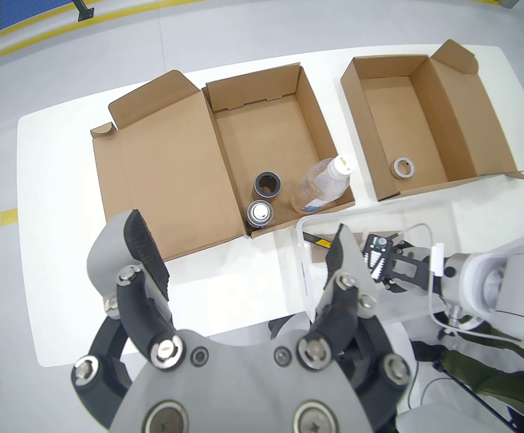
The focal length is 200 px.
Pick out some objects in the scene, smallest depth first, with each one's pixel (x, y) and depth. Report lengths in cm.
clear plastic bottle: [326, 181], 27.6 cm
silver spray can: [260, 213], 32.0 cm
open cardboard box: [190, 158], 38.1 cm
black cylindrical container: [267, 185], 38.4 cm
yellow black utility knife: [308, 237], 40.4 cm
clear plastic bin: [398, 215], 43.3 cm
white tape roll: [395, 171], 43.8 cm
open cardboard box: [436, 112], 44.1 cm

